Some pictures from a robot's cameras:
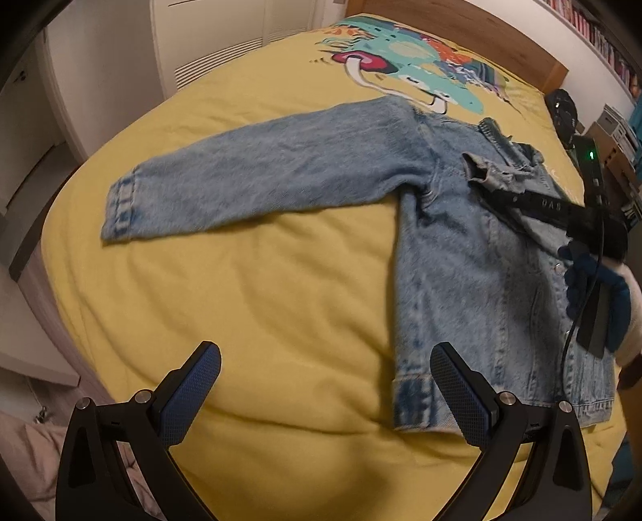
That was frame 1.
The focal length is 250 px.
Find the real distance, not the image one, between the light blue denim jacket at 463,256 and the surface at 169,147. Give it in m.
A straight line from the light blue denim jacket at 463,256 to the surface at 169,147 would be 0.382 m long.

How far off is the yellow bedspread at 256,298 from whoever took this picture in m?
Looking through the camera, the yellow bedspread at 256,298 is about 0.191 m away.

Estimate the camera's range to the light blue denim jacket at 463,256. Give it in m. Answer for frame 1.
The camera sees the light blue denim jacket at 463,256 at a depth of 0.226 m.

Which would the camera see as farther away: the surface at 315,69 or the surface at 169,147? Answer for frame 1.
Of the surface at 315,69 and the surface at 169,147, the one sitting further away is the surface at 315,69.

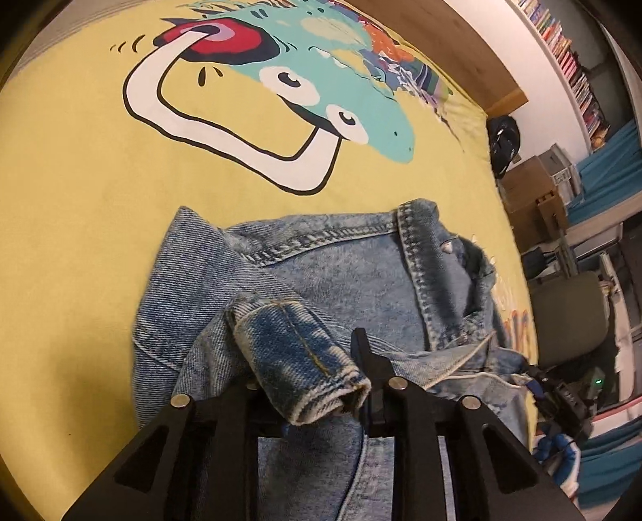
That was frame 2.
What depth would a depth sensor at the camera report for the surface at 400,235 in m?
In this image, the depth of the surface at 400,235 is roughly 0.228 m.

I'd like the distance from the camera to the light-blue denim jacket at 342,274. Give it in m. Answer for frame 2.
Measured from the camera, the light-blue denim jacket at 342,274 is 0.177 m away.

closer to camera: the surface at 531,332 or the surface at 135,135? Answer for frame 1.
The nearer to the camera, of the surface at 531,332 and the surface at 135,135, is the surface at 531,332.

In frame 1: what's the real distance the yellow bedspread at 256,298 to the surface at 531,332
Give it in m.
The 3D distance between the yellow bedspread at 256,298 and the surface at 531,332 comes to 0.290 m.

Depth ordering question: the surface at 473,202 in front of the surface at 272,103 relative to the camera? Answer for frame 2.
Nope

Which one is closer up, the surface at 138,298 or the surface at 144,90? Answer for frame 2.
For the surface at 138,298 versus the surface at 144,90, closer to the camera is the surface at 138,298.

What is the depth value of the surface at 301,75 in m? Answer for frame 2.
The depth of the surface at 301,75 is 0.305 m.

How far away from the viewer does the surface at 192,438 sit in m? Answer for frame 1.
The depth of the surface at 192,438 is 0.129 m.

